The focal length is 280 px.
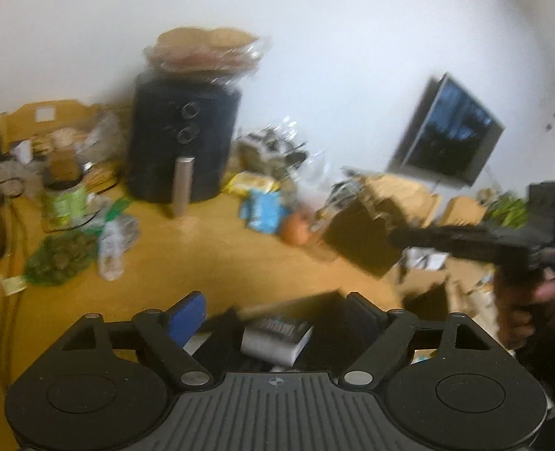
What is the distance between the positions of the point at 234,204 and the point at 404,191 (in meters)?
0.555

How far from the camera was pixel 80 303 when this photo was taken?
1.136ft

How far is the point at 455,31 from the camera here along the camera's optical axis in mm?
876

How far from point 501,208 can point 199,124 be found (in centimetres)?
153.6

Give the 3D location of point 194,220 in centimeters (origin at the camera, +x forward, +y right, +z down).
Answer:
(58.9, -18.1, -1.2)

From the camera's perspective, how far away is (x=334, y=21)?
761 mm

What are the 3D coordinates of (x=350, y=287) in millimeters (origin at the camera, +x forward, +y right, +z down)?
(575, 159, 133)

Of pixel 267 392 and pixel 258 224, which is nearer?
pixel 267 392

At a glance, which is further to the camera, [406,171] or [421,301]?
[406,171]

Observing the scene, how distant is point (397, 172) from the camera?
1.371 m

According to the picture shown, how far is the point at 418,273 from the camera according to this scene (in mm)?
793

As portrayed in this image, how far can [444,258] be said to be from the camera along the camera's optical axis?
2.766ft

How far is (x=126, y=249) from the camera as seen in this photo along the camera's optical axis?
462mm

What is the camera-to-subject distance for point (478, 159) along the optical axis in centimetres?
143.1

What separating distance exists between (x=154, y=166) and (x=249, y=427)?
564 millimetres

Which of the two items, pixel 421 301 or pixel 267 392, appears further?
pixel 421 301

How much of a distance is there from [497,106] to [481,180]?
68.9 centimetres

